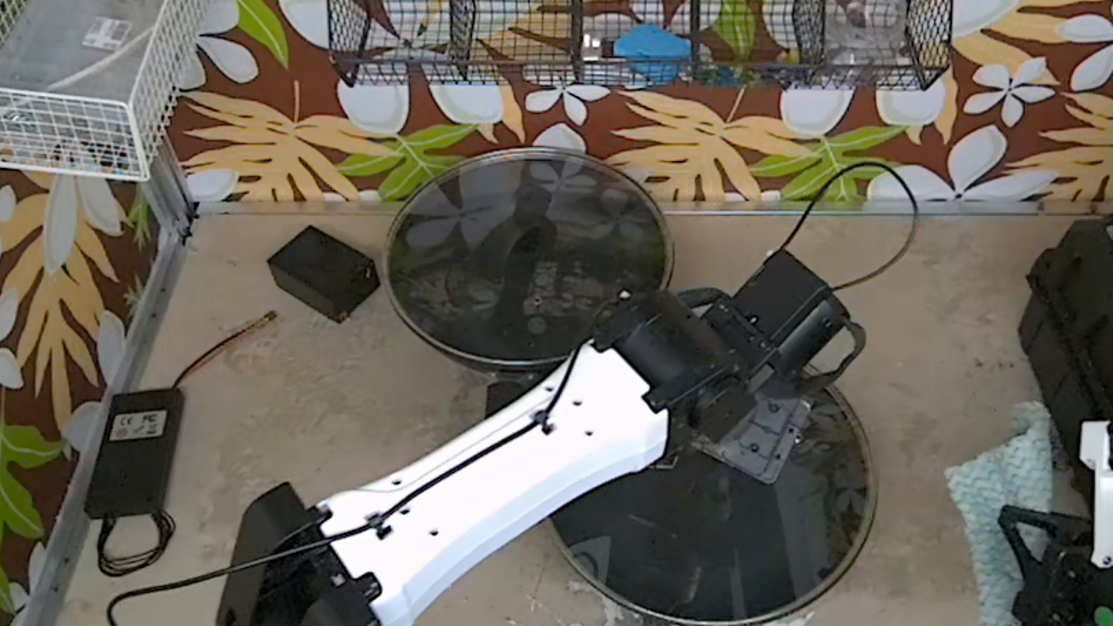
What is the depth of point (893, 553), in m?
0.951
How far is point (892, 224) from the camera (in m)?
1.222
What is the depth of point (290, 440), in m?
1.030
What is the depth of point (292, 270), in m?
1.130
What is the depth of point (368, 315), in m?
1.134
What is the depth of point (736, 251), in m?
1.208
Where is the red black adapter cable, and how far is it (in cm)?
(112, 568), 92.7 cm
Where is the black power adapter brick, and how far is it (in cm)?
(134, 464), 98.9 cm
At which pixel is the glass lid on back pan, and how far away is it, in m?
(501, 256), 0.954 m
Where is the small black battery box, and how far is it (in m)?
(332, 278), 1.109 m
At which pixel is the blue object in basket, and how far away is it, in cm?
(652, 51), 96.0 cm
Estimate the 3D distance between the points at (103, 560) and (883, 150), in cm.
94.9
